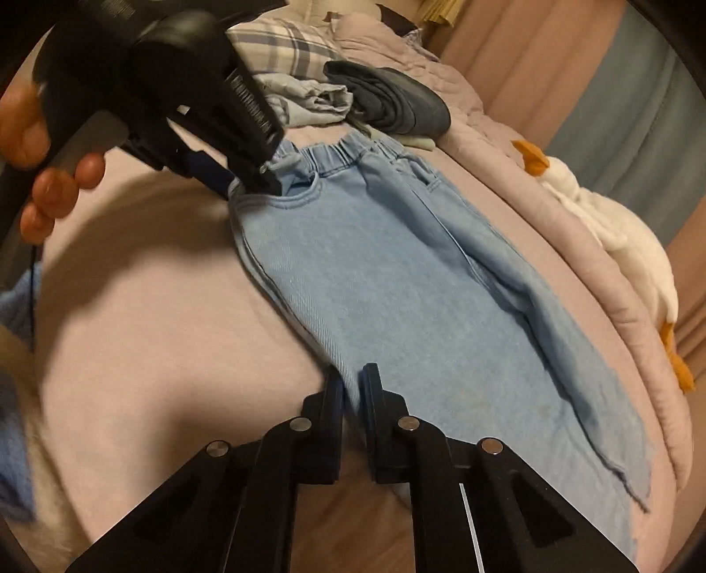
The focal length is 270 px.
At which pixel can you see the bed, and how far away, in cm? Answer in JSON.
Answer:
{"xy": [133, 344], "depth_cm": 7.4}

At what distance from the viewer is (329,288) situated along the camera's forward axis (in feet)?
0.418

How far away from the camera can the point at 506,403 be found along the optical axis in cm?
12.5

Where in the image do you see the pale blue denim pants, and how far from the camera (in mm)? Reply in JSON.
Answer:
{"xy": [397, 300], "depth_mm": 140}

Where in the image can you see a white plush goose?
(618, 229)

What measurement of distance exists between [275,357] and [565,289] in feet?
1.161

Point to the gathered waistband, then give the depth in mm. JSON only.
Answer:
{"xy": [349, 152], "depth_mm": 188}

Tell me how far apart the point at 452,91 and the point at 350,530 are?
1.134 meters

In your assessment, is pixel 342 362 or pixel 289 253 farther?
pixel 289 253

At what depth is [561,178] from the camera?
462 mm

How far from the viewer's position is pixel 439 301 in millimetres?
151

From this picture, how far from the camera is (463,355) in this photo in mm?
133

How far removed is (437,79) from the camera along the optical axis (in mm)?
685

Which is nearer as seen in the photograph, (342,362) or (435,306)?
(342,362)

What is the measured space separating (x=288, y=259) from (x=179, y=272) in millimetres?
52

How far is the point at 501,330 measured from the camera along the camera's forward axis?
156 mm

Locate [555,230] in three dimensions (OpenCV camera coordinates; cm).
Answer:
(33.7, -11.7, 34.8)

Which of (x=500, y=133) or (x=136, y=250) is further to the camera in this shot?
(x=500, y=133)

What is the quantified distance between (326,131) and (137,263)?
0.288 meters

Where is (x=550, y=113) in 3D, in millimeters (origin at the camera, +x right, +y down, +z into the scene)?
(884, -841, 746)

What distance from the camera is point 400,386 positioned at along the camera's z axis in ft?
0.363
